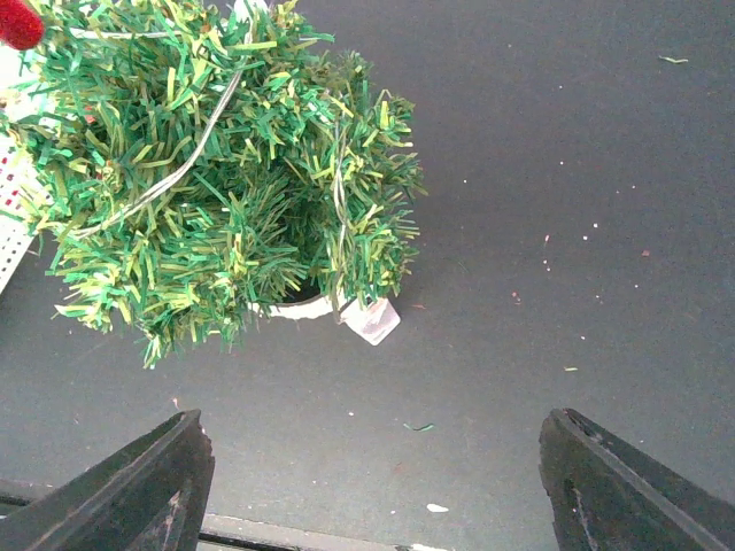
From where this photo was taken, how far away is the surface at (160, 423)? In mm, please. Reply in plain English.

Along the camera's viewing axis, the surface at (160, 423) is 395 millimeters out.

The surface at (368, 157) is it farther from camera than the surface at (644, 253)?

no

From the camera's point of view, is the surface at (138, 131) or the surface at (315, 505) farther away? Reply in plain English.

Depth comparison of the surface at (315, 505) and the surface at (138, 131): the farther is the surface at (315, 505).

What's the as-the-crow-flies distance from the surface at (138, 131) to the surface at (315, 505)? In mm, please. Reply in plain English.

The surface at (138, 131) and the surface at (315, 505) sit about 309 millimeters from each other.

How far into the scene is the surface at (355, 308), counting from the camera? In mm, please. Reply in plain English.

From the look of it, the surface at (355, 308) is 312 millimeters from the camera.

i need the depth for the surface at (552, 481)
In mm, please. Reply in plain English.

The camera sees the surface at (552, 481) at a depth of 89 millimeters.

Kindly provide the distance between the surface at (160, 423) and the surface at (644, 253). In mm, please. Reply in plain English.

From the surface at (160, 423) to the surface at (644, 253) it is 435 millimeters.

